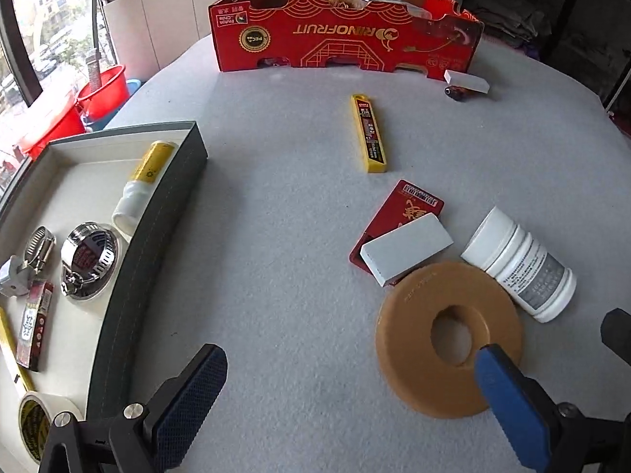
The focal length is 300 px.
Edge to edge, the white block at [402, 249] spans 0.9 in.
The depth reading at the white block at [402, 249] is 6.1 in.
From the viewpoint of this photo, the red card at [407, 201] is 7.2 in away.
